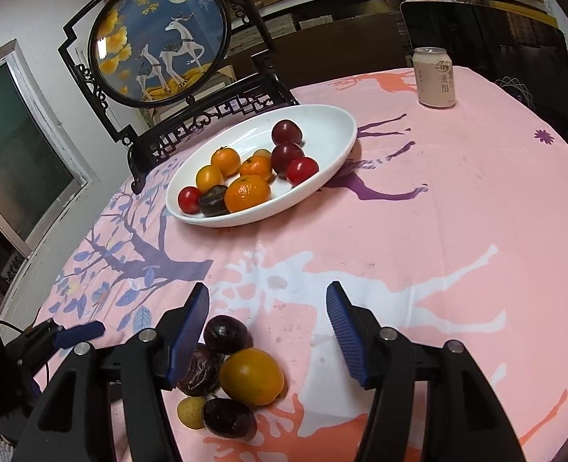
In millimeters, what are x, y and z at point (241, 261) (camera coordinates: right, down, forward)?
(-38, 27, 214)

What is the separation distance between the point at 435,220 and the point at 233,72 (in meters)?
1.220

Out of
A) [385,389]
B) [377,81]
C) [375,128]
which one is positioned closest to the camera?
[385,389]

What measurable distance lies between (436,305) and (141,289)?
28.1 centimetres

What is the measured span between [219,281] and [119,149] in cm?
141.1

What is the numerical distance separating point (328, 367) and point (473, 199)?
0.178 meters

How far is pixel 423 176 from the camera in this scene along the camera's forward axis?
202 millimetres

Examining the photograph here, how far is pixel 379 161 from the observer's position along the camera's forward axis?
0.788ft

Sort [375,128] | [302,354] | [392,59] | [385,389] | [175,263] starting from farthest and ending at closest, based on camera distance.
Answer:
1. [392,59]
2. [375,128]
3. [175,263]
4. [302,354]
5. [385,389]

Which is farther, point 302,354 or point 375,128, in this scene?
point 375,128

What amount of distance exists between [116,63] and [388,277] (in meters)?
0.576

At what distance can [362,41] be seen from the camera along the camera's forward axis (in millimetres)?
773

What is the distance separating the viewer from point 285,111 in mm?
360

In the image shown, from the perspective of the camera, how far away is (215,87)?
1.070 metres

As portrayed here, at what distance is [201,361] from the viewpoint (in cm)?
13.8

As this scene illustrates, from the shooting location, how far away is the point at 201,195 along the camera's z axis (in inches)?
10.26

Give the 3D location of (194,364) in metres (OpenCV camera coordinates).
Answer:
(-0.058, 0.090, 0.137)

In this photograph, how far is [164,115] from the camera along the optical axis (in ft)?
4.071

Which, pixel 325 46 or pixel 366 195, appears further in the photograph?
pixel 325 46

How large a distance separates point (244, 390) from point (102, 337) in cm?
21.0

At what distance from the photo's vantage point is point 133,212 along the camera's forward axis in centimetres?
39.1

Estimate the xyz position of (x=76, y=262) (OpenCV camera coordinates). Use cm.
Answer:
(-42.0, 6.7, 36.0)
